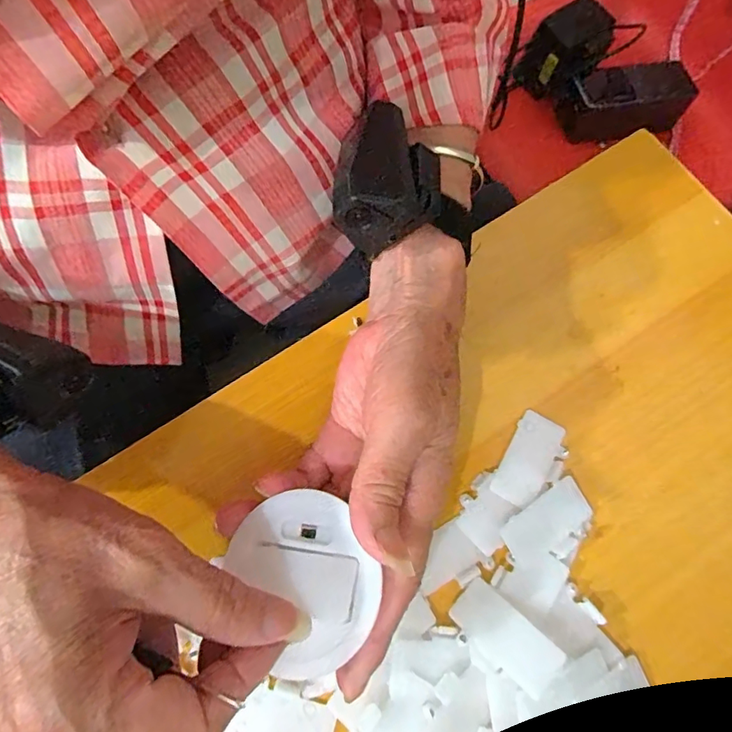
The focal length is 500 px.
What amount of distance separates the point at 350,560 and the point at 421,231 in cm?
15.2

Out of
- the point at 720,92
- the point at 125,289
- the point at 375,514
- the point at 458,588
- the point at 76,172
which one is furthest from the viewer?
the point at 720,92

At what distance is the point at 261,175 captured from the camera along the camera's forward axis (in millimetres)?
241

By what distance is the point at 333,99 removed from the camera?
0.257 m

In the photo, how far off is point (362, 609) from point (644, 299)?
228 millimetres

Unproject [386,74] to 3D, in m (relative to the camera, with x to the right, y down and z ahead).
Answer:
(0.011, -0.149, 0.256)

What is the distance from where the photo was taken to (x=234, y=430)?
261 millimetres

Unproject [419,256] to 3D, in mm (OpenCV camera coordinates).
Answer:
(26, -53, 239)

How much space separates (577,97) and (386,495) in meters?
0.515

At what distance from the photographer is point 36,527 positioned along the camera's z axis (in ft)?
0.506

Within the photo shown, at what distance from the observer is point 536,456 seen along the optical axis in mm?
256

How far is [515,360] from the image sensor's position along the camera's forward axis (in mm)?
272

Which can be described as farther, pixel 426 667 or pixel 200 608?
pixel 426 667

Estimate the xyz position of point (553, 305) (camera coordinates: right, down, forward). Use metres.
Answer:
(0.106, -0.034, 0.282)

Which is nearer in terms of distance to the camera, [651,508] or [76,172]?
[76,172]

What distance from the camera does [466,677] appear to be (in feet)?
0.714

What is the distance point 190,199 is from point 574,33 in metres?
0.490

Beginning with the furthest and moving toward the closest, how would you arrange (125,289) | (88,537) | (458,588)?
(125,289) > (458,588) > (88,537)

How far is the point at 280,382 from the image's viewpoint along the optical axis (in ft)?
0.897

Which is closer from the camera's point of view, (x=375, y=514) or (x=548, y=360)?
(x=375, y=514)

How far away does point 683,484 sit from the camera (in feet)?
0.861

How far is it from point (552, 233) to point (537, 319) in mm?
54

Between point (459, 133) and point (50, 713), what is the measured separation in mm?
272
